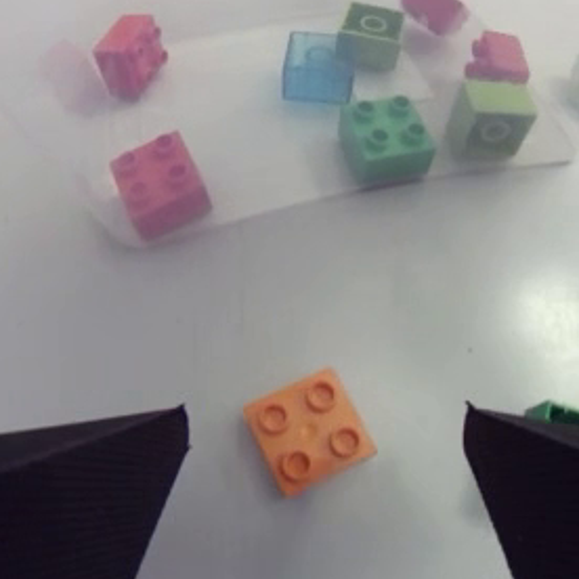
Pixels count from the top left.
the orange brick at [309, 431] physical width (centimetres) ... 3
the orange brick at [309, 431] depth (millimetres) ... 141
